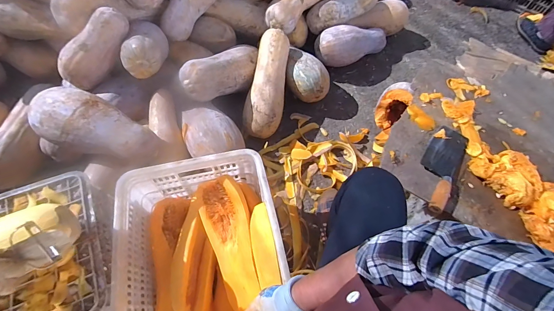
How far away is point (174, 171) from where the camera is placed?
0.742 meters

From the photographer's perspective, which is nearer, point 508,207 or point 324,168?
point 508,207

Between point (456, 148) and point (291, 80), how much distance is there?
0.613 meters

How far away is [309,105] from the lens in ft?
3.976

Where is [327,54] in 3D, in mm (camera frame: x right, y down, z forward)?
(207, -408, 1156)

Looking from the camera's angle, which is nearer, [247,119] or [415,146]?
[415,146]

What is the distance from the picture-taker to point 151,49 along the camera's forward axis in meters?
0.929

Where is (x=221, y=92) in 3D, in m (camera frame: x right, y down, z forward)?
(-0.198, -0.226, 1.028)

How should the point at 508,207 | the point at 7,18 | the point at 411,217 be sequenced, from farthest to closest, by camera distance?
1. the point at 7,18
2. the point at 411,217
3. the point at 508,207

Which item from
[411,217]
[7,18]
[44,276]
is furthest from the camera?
[7,18]

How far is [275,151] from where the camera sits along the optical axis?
3.607 feet

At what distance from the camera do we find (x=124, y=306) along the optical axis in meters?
0.591

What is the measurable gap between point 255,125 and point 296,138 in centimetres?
18.4

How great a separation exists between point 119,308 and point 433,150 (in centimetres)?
83.1

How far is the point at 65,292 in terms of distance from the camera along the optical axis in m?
0.571

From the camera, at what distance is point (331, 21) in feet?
4.011

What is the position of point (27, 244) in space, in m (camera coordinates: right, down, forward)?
(-0.454, 0.162, 0.520)

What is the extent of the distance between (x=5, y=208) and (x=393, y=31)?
1.552 metres

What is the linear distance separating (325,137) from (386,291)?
32.53 inches

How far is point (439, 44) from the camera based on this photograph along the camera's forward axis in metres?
1.481

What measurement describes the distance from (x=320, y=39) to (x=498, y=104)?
0.683 meters

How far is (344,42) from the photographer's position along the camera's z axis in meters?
1.168

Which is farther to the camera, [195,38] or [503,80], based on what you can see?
[195,38]
